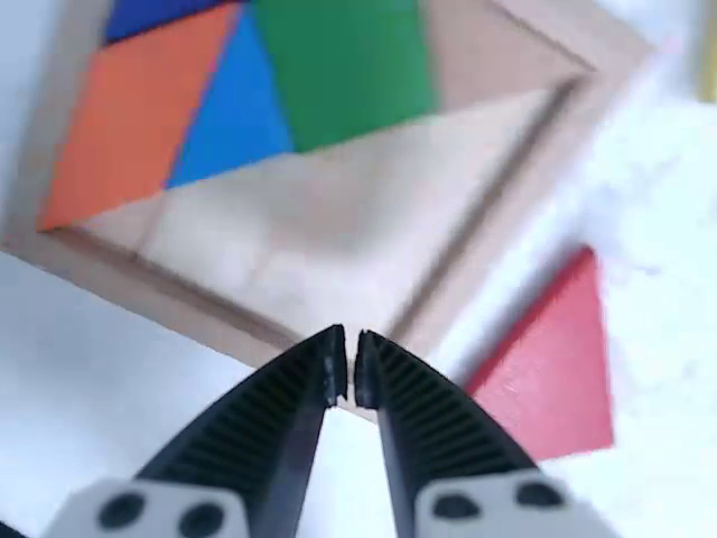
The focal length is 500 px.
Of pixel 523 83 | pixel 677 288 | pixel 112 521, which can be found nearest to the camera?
pixel 112 521

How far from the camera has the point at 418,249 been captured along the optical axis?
141mm

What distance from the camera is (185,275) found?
5.74 inches

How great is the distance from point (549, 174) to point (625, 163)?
0.019 metres

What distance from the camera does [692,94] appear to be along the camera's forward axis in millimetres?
124

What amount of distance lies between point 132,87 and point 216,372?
85 mm

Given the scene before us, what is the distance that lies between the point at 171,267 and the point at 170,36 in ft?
0.200

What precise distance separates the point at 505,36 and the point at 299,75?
0.049 m

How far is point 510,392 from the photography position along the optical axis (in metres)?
0.157

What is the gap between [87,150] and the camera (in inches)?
5.04

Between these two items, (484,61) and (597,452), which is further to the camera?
(597,452)

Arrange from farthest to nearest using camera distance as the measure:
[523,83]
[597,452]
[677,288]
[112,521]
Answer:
[597,452]
[677,288]
[523,83]
[112,521]

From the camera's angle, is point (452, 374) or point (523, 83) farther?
point (452, 374)

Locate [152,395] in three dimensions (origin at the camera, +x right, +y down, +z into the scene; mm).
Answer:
(-69, 40, 162)

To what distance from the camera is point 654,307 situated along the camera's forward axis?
14.7 cm

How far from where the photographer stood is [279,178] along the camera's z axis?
13.4cm

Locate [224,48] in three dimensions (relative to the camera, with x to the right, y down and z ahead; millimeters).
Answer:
(-33, -51, 116)

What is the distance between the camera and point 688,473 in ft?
0.560

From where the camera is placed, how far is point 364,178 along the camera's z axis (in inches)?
5.22

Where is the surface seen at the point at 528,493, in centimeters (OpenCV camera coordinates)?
(2.4, 3.3, 7.6)

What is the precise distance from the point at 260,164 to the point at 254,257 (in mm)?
27

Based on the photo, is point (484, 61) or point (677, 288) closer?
point (484, 61)

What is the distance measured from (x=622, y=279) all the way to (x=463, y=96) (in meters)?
0.069
